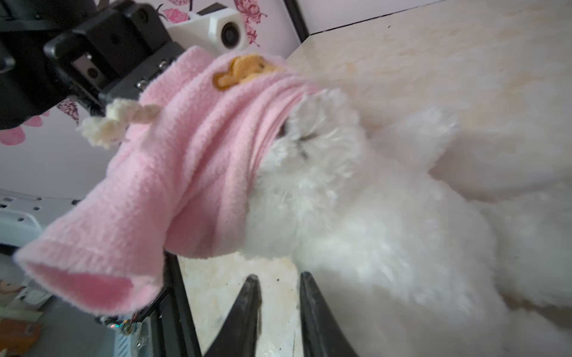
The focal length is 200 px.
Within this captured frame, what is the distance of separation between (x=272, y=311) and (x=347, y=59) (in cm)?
49.1

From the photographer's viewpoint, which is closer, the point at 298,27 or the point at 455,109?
the point at 455,109

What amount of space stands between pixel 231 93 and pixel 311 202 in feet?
0.204

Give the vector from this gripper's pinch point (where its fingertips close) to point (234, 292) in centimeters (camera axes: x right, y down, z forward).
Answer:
(-5.5, 10.0, 16.7)

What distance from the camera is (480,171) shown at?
0.646 feet

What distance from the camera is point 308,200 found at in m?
0.098

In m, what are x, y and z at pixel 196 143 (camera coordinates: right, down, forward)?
(-0.036, -0.011, 0.090)

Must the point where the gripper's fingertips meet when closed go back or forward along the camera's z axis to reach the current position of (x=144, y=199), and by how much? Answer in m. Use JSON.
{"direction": "back", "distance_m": 0.017}

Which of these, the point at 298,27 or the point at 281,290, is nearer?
the point at 281,290

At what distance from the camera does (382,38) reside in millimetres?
448

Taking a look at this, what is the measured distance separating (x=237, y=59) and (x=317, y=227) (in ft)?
0.291

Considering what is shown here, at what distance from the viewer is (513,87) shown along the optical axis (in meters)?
0.228

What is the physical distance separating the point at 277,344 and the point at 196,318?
5.12 inches

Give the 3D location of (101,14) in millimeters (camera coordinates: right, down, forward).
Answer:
(-116, -95, 131)

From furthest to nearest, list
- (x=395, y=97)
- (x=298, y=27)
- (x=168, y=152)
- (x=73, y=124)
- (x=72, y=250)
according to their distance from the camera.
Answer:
1. (x=298, y=27)
2. (x=73, y=124)
3. (x=395, y=97)
4. (x=168, y=152)
5. (x=72, y=250)

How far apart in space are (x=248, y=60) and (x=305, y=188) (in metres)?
0.067

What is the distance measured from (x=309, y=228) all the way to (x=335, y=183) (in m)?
0.025

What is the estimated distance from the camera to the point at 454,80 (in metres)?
0.278

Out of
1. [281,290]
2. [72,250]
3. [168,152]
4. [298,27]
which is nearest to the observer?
[72,250]

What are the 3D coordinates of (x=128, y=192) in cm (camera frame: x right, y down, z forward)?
(-5.7, 0.8, 7.6)

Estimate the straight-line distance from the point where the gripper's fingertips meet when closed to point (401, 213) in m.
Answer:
0.070

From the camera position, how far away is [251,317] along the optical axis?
74 mm

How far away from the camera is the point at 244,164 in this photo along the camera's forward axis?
9.2 cm

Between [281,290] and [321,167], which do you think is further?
[281,290]

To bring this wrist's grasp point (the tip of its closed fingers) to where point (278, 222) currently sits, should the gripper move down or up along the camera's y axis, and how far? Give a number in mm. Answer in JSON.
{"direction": "up", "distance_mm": 25}

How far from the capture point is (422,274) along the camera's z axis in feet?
0.299

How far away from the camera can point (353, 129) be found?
3.96 inches
